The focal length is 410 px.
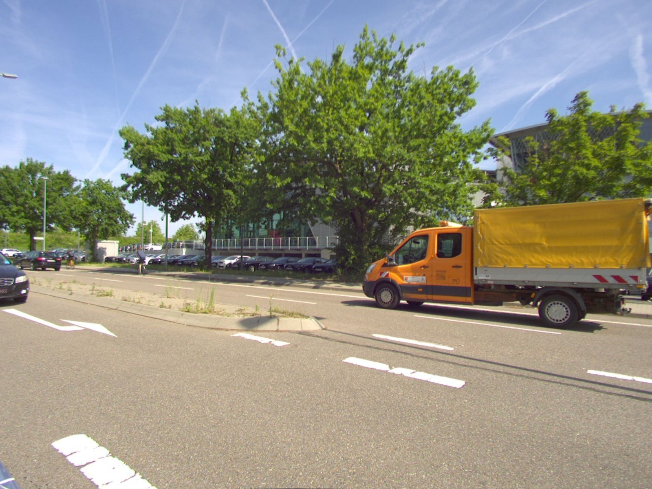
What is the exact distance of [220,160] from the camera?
25167mm

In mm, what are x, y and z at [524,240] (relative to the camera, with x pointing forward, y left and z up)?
(9019, -4200, 82)

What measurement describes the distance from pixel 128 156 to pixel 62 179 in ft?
119

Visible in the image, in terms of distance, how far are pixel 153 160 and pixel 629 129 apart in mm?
23393

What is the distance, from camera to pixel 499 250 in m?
9.47

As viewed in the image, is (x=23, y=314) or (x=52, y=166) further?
(x=52, y=166)

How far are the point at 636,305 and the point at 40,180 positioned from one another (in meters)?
56.6

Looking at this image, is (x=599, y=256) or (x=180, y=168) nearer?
(x=599, y=256)

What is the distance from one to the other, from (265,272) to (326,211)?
29.8 ft

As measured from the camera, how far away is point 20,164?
2135 inches

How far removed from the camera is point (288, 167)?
67.5ft

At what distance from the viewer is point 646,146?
49.0ft

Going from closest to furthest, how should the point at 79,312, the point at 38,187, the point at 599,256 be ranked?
the point at 599,256
the point at 79,312
the point at 38,187

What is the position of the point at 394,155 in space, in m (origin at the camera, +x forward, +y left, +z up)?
(16.96, -2.77, 3.54)

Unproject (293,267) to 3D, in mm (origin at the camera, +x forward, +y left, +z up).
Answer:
(27777, 2277, -1541)

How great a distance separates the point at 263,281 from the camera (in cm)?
2173

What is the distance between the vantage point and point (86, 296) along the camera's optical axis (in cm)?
1040

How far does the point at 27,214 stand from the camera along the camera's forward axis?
49717 mm

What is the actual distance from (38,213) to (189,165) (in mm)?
38691

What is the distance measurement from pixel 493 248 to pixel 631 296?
2.56 m

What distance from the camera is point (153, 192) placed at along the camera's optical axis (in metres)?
25.2

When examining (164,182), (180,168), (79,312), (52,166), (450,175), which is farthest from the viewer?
(52,166)

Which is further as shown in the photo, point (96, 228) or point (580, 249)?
point (96, 228)
